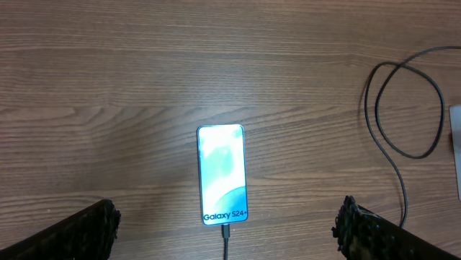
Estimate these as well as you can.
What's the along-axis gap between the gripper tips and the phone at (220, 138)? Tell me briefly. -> Still 26.4 cm.
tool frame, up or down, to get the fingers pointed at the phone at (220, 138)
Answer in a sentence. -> Go down.
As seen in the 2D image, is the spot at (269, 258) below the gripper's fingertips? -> Yes.
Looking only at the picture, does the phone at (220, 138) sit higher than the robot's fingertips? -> Yes.
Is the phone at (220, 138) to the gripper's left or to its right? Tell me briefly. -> From what I can see, left.
